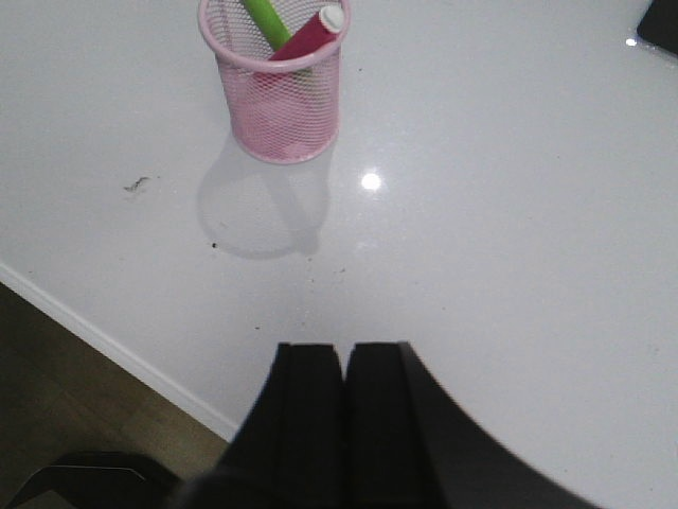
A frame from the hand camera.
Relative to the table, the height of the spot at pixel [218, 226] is 0 cm.
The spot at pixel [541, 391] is 0 cm above the table.
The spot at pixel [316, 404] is 22 cm above the table.
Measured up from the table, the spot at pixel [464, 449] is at 23 cm.
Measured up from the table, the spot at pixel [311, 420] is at 22 cm.
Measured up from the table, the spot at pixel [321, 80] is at 7 cm.
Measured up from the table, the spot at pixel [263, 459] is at 23 cm.
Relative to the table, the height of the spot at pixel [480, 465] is 24 cm.
